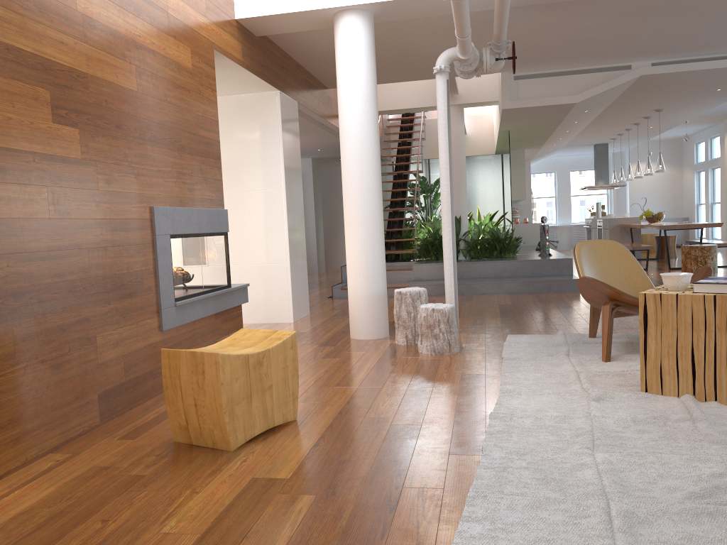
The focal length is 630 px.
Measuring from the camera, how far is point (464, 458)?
8.04 feet

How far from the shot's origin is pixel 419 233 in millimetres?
11394

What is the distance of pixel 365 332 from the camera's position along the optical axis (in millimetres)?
5118

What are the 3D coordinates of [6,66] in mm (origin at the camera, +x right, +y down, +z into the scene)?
(-1463, -846, 2582)

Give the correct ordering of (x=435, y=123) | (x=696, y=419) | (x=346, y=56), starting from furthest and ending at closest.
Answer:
1. (x=435, y=123)
2. (x=346, y=56)
3. (x=696, y=419)

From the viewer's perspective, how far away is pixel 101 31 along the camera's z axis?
3245mm

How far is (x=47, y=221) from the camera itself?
279 cm

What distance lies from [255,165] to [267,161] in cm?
12

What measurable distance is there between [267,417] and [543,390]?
1.46 m

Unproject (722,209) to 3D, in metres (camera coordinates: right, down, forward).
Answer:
(7.69, -1.35, 13.49)

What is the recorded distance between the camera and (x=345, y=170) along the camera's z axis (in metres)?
5.08

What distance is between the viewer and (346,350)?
4.72m

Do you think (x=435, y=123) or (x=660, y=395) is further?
(x=435, y=123)

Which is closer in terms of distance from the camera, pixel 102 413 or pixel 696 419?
pixel 696 419

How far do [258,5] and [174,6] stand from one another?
112 centimetres

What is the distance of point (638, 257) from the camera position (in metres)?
12.3

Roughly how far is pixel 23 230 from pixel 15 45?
77 cm

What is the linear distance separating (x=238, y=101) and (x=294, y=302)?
206 centimetres

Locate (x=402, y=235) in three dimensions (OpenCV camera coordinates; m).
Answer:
(0.63, -0.59, 10.14)

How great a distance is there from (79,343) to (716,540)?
2.66 m

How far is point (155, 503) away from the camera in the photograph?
2.18m

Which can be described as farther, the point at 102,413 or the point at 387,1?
the point at 387,1

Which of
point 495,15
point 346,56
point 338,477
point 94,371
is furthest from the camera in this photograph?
point 346,56
